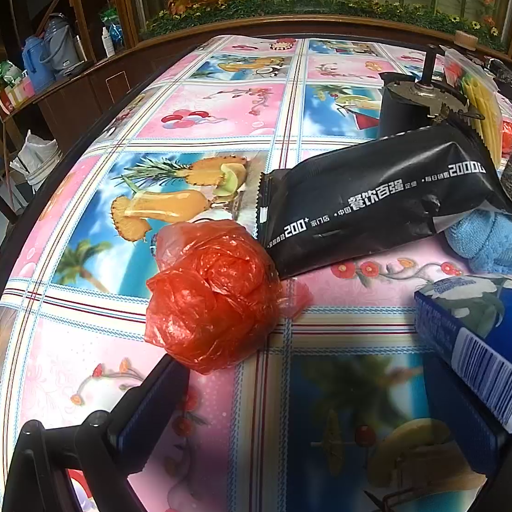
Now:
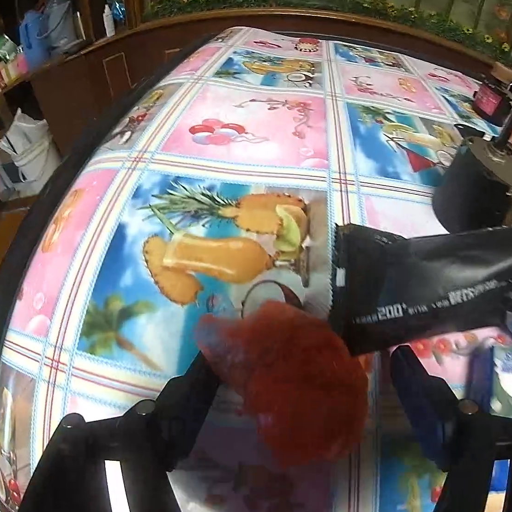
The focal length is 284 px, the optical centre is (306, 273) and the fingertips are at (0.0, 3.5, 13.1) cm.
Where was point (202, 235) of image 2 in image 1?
[158, 191]
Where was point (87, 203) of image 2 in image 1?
[75, 182]
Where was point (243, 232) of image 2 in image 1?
[191, 186]
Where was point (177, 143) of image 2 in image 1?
[150, 130]
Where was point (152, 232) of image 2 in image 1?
[120, 193]
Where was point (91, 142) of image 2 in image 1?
[85, 141]
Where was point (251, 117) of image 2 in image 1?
[216, 104]
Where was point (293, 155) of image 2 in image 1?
[245, 128]
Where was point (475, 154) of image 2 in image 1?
[396, 92]
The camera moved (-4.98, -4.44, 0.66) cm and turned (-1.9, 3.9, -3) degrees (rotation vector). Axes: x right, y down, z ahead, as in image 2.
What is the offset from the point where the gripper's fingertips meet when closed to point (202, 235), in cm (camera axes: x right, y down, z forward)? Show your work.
Same point in image 1: (158, 191)
Lens distortion: too large to triangulate
Estimated depth ≈ 15.1 cm
Right of the camera ≈ -5.8 cm
Down from the camera ≈ -2.1 cm
From the fingertips = (right, down, depth) - fingertips = (-5.8, -2.1, 15.1) - (0.0, 3.5, 13.1) = (-5.8, -5.6, 2.0) cm
Between the fingers? no
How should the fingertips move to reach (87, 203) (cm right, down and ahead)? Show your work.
Same point in image 1: (75, 182)
Lens distortion: too large to triangulate
Estimated depth ≈ 14.7 cm
Right of the camera ≈ -15.0 cm
Down from the camera ≈ -4.7 cm
From the fingertips = (right, down, depth) - fingertips = (-15.0, -4.7, 14.7) - (0.0, 3.5, 13.1) = (-15.0, -8.2, 1.6) cm
Between the fingers? no
